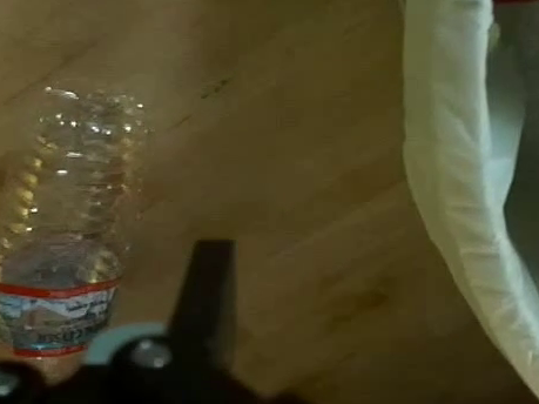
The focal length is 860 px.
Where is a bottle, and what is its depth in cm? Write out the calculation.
Location: (73, 183)
Edge pixels: (3, 220), (127, 245)
Span in the image = sqrt((127 - 3)**2 + (245 - 220)**2) = 126 px
Actual span ~ 7.0 cm
Distance = focal length * actual span / span in the image = 860 * 7.0 / 126 = 47.8 cm
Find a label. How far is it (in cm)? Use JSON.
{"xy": [46, 318], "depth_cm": 50.0}
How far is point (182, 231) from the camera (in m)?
0.496
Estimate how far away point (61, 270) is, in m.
0.495
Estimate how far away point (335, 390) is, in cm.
57.1
